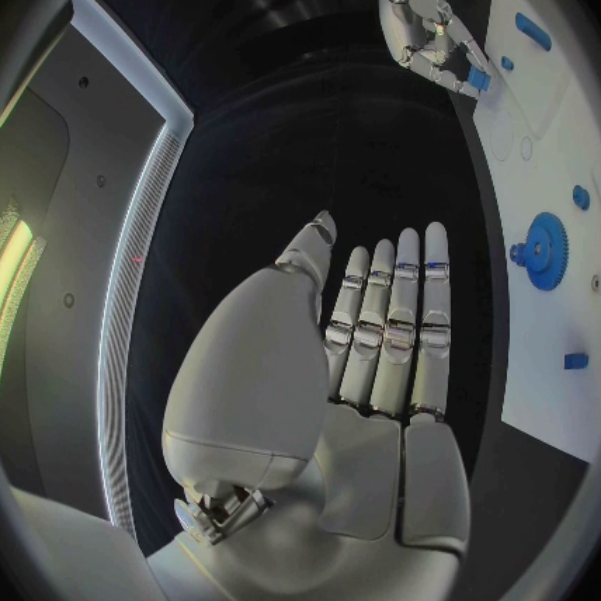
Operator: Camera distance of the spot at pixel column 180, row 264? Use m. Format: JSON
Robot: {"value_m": 0.84}
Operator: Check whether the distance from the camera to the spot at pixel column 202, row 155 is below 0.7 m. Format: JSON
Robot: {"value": false}
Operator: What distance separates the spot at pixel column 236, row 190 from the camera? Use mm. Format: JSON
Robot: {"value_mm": 770}
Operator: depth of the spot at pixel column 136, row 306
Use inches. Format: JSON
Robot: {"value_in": 39}
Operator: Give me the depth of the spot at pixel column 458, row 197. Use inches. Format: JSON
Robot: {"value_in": 16}
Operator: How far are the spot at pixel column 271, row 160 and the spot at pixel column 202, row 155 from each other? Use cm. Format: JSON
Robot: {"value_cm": 67}
